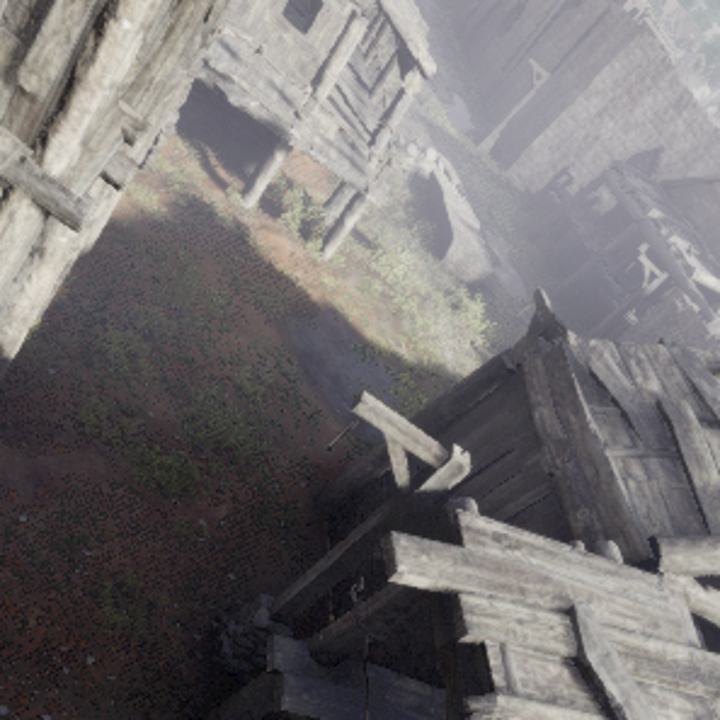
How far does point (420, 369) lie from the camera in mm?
21075

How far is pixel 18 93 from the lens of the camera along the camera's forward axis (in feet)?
22.5

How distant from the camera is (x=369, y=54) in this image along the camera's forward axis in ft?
97.5

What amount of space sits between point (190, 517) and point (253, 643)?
106 inches

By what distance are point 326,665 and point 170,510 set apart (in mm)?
4714

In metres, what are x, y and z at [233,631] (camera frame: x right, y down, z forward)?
(-1.67, 3.70, 10.25)

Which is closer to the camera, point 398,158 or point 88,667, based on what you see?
point 88,667

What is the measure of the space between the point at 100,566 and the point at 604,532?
668cm

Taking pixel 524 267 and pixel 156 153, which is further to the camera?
pixel 524 267

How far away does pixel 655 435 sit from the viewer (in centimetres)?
1013

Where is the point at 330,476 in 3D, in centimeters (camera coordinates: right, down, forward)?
(-52, 242, 1555)

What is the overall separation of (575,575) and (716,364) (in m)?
6.69

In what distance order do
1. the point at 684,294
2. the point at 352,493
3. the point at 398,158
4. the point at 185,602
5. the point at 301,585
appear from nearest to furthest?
1. the point at 301,585
2. the point at 185,602
3. the point at 352,493
4. the point at 684,294
5. the point at 398,158

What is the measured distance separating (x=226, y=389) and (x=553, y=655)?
392 inches

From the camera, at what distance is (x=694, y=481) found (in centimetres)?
928

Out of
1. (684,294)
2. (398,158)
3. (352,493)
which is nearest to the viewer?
(352,493)

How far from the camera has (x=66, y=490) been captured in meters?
11.2

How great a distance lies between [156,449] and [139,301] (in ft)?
11.3

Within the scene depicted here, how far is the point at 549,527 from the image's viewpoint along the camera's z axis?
9633 mm

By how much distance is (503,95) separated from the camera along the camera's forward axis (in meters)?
48.4

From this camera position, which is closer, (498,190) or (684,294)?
(684,294)

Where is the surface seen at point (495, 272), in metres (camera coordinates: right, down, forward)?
(5.43, -3.17, 30.77)

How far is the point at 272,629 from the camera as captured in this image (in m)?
10.1
